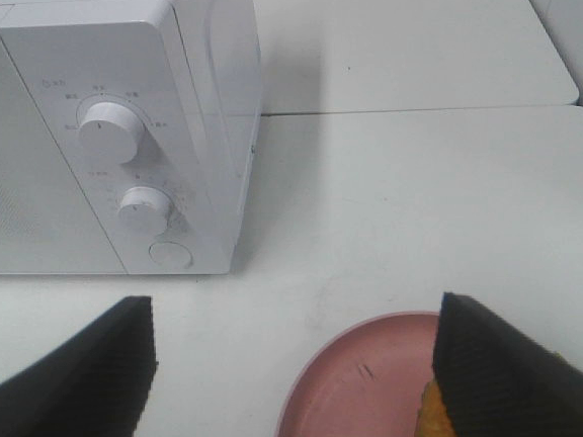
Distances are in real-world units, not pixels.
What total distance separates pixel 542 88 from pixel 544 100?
0.078 feet

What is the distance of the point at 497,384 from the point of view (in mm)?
91

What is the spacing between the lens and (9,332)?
1.465 ft

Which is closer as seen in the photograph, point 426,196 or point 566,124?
point 426,196

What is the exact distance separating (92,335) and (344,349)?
1.022 ft

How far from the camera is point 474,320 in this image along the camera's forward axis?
0.102 m

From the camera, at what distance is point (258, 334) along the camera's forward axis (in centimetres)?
42.7

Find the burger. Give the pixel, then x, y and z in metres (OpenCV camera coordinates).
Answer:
(432, 432), at (0.079, 0.119, 0.289)

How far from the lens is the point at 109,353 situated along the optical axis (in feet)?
0.310

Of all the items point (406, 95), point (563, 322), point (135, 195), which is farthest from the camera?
point (406, 95)

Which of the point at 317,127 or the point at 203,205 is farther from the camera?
the point at 317,127

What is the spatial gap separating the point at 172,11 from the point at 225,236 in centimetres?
19.0

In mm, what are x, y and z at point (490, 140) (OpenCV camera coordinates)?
(222, -88, 563)

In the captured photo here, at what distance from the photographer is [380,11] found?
765 millimetres

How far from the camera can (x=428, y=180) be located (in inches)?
20.83

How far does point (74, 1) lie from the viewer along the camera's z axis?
0.960 ft

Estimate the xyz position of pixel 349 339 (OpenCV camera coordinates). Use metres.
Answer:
(0.044, 0.092, 0.387)

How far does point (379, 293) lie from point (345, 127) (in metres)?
0.229
